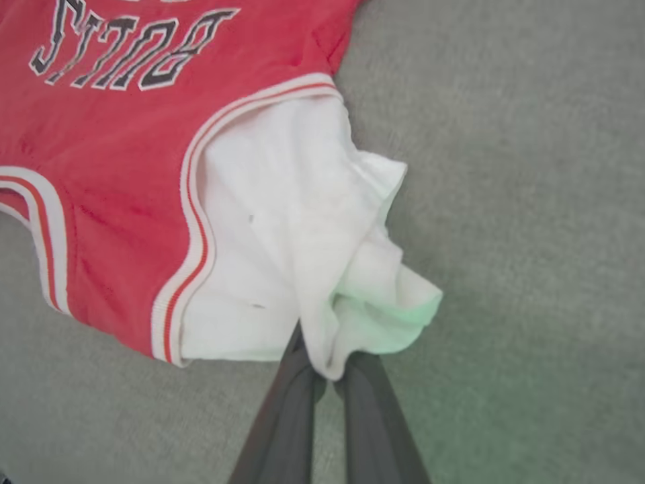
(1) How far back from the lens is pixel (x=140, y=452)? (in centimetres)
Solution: 16.9 centimetres
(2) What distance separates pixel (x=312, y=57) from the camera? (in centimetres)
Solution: 17.4 centimetres
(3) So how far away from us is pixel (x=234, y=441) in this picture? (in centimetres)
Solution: 15.7 centimetres
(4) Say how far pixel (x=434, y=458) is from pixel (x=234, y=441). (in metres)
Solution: 0.091 metres
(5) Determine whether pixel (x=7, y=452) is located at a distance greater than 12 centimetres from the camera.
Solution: yes
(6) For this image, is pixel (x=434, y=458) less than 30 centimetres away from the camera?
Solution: yes
